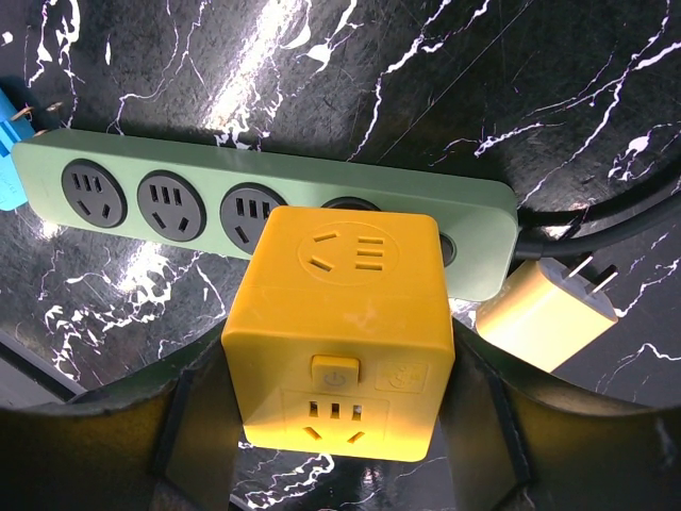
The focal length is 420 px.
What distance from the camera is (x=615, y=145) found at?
0.529ft

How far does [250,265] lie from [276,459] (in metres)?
0.277

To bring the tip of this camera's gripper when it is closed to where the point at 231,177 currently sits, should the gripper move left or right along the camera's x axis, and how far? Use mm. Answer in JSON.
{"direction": "left", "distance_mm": 48}

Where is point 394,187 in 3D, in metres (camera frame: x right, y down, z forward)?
(0.020, -0.029, 0.170)

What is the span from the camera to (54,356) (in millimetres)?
357

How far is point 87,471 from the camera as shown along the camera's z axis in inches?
2.17

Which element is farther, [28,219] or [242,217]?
[28,219]

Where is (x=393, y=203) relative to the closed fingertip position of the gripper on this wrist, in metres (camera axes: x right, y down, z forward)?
(0.021, -0.042, 0.020)

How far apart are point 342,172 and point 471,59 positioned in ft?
0.222

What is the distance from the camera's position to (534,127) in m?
0.166

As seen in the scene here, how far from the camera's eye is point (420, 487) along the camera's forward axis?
30.8 cm

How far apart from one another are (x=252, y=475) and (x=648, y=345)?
0.321 meters

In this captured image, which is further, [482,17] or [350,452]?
[482,17]

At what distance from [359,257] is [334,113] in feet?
0.298

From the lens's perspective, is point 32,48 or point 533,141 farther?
point 32,48

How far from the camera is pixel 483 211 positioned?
0.529ft

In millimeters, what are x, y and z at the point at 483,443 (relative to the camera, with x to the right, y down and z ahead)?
(28, 37, 84)

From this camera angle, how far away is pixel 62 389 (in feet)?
1.267

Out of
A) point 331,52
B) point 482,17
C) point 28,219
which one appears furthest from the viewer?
point 28,219

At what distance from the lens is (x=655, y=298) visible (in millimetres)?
188

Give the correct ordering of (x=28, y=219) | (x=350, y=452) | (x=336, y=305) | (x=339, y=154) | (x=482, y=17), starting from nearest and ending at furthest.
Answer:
(x=336, y=305)
(x=350, y=452)
(x=482, y=17)
(x=339, y=154)
(x=28, y=219)

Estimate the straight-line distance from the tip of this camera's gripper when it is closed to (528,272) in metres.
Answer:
0.089

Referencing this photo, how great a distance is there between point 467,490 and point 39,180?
240 millimetres

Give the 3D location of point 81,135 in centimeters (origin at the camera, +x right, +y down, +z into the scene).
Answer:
(-13.6, -6.4, 21.3)

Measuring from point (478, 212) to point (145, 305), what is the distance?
9.20 inches

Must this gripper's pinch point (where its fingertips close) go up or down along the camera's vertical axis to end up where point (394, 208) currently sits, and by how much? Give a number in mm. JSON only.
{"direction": "up", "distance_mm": 40}

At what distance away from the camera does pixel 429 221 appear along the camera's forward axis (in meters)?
0.135
